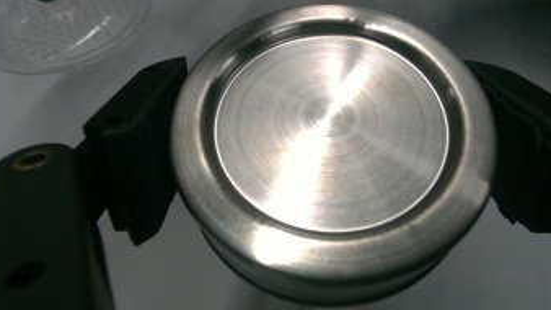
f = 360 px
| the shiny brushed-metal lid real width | 7 cm |
